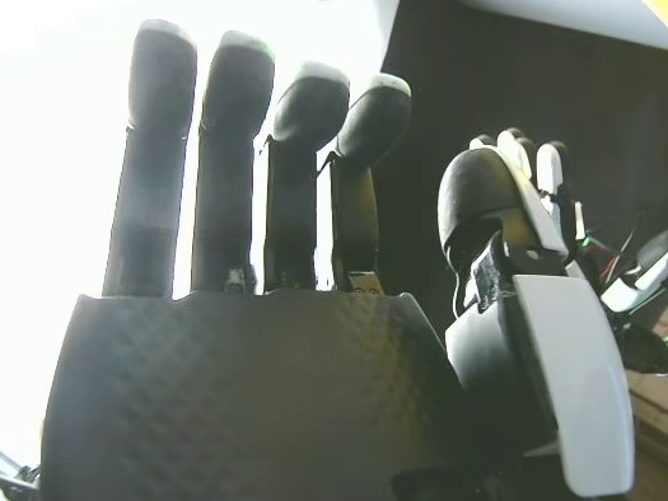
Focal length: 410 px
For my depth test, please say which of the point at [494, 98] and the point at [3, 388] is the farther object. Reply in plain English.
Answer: Probably the point at [494, 98].
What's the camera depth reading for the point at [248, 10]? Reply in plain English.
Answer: It's 52.2 cm away.
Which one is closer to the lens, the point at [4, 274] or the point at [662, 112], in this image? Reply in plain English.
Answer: The point at [4, 274], by the look of it.
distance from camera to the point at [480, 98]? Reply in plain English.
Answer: It's 74.3 cm away.
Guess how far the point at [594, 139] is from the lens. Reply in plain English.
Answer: It's 67.9 cm away.
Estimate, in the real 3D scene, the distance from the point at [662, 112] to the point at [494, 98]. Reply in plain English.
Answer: Best guess: 27.6 cm.
